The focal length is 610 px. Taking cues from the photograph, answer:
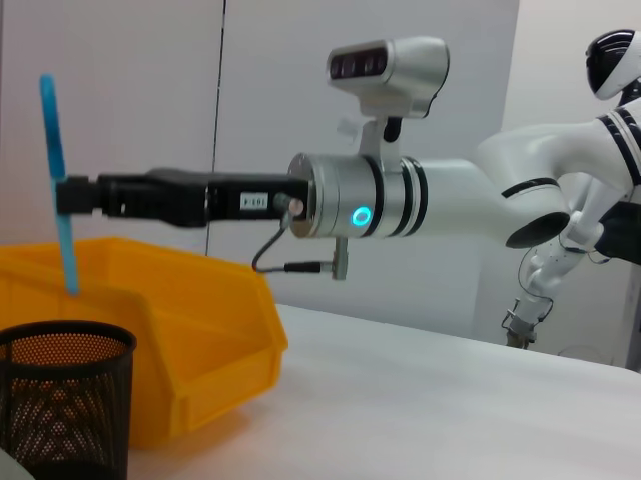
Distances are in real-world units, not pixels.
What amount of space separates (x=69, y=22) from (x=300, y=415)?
40.9 cm

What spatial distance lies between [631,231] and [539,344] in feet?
1.92

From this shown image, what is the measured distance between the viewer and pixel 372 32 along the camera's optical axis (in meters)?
0.81

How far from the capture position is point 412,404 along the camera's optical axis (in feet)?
1.86

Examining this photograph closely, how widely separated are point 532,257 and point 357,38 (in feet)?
4.54

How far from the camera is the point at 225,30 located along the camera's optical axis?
0.83m

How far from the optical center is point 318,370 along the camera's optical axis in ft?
2.05

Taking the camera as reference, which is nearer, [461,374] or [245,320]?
[245,320]

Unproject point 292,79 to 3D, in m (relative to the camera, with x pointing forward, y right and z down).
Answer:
(0.834, -0.028, -0.223)

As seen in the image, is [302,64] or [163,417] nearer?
[163,417]

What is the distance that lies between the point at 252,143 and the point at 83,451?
0.58m

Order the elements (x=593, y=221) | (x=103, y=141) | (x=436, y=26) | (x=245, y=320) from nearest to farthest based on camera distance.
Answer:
(x=245, y=320) → (x=103, y=141) → (x=436, y=26) → (x=593, y=221)

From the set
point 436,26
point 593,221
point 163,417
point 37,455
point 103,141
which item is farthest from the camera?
point 593,221

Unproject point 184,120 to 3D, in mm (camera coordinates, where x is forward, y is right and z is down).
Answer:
(783, -165, -157)

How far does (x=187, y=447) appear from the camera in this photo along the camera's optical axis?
44.9 centimetres

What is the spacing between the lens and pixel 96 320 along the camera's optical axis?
432mm

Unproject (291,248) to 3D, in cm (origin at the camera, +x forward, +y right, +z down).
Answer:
(87.2, -3.1, 0.8)

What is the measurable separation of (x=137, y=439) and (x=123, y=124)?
363 mm

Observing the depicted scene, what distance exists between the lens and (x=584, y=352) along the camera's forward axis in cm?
225.7

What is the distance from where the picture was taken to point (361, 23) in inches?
31.87

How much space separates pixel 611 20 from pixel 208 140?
1.95m

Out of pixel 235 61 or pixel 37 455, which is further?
pixel 235 61

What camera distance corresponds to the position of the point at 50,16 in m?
0.56
